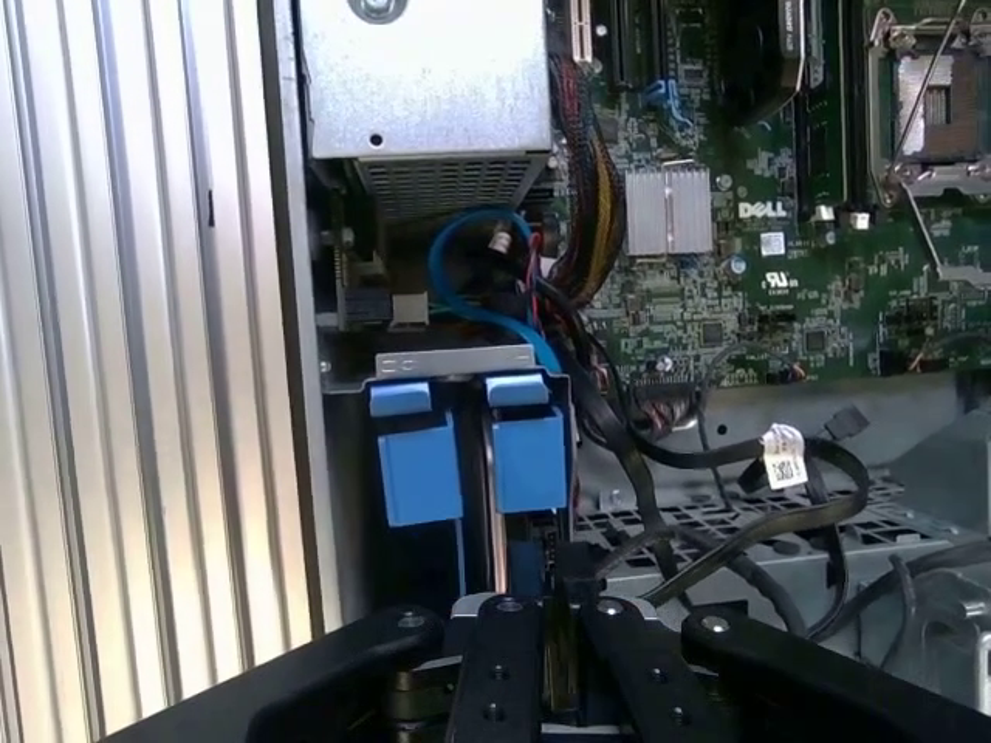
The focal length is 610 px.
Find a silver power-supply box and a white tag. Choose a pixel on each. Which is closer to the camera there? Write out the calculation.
Silver power-supply box: pixel (428, 92), depth: about 15.5 cm
White tag: pixel (782, 441), depth: about 22.1 cm
Compare the depths: 15.5 < 22.1
Closer to the camera: silver power-supply box
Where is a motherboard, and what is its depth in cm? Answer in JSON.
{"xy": [844, 259], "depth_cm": 32.3}
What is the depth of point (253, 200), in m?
0.317
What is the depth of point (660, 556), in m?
0.243
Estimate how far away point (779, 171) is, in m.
0.315
